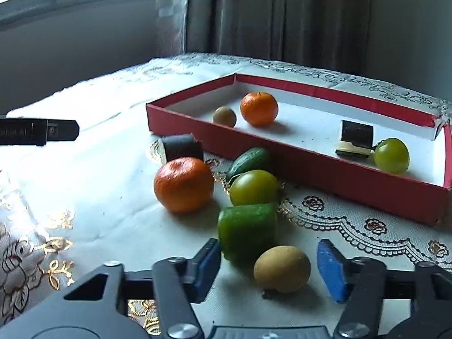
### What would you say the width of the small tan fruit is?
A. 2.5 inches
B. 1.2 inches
B. 1.2 inches

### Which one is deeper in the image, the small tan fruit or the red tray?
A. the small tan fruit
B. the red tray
B. the red tray

